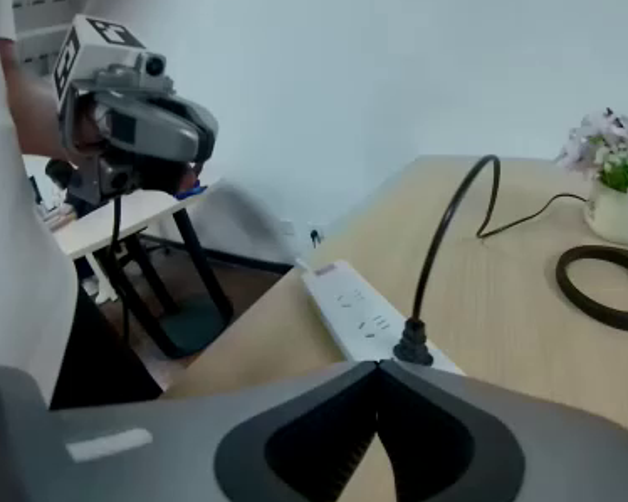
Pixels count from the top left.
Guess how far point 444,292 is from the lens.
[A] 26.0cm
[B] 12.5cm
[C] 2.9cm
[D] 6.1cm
A
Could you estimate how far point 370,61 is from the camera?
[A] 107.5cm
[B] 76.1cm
B
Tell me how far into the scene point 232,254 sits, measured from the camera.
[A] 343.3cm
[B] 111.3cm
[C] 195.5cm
C
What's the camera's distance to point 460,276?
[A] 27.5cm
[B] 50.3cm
A
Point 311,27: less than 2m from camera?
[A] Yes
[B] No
A
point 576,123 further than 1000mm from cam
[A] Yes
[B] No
B
